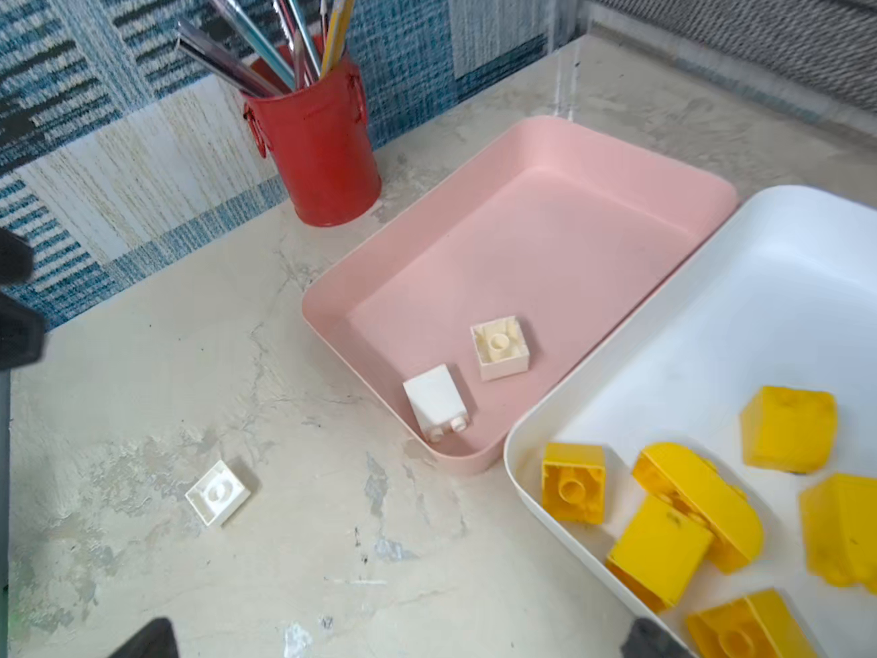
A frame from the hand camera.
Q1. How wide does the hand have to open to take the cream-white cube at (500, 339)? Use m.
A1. That'd be about 0.033m.

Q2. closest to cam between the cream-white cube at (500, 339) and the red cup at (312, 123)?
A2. Should be the cream-white cube.

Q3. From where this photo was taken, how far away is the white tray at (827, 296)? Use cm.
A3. Approximately 29.1cm.

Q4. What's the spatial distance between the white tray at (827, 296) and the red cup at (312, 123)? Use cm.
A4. About 38.3cm apart.

